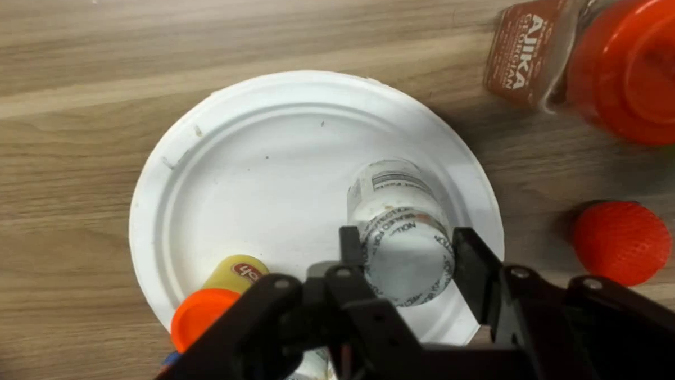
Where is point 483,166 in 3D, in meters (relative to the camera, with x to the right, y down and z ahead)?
(0.083, -0.014, 0.236)

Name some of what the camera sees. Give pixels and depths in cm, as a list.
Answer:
- orange plushie (621,243): 20.7 cm

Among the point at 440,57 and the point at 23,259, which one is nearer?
the point at 440,57

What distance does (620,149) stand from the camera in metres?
0.23

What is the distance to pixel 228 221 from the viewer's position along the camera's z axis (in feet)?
0.84

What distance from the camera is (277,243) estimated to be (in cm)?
26.0

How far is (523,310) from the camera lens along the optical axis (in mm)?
100

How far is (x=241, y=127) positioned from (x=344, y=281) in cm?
13.1

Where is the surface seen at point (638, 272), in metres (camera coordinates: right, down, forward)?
(0.151, 0.042, 0.209)

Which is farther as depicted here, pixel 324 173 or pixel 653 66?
pixel 324 173

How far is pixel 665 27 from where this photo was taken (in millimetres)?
111

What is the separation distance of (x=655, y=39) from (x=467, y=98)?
11.3 centimetres

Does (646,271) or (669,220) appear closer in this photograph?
(646,271)

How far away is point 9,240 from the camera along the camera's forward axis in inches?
10.66

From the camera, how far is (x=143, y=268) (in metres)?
0.25

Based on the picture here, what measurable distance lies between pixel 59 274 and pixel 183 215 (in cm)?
10.9

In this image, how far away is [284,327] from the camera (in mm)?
111

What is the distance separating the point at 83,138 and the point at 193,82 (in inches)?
3.07
